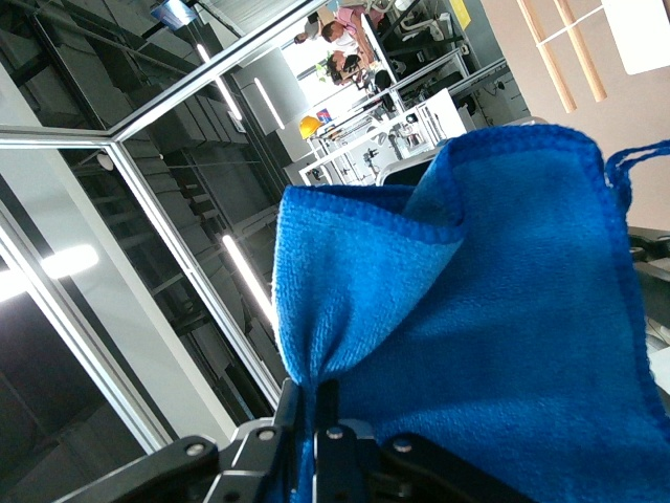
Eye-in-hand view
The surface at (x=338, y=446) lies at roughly 11cm from the camera.
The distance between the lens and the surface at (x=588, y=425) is 14cm.
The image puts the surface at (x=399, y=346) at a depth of 15cm.
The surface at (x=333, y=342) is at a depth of 14cm.
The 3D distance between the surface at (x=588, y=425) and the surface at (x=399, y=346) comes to 7cm.
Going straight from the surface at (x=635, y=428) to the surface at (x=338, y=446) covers 11cm.
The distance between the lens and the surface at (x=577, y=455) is 14cm.
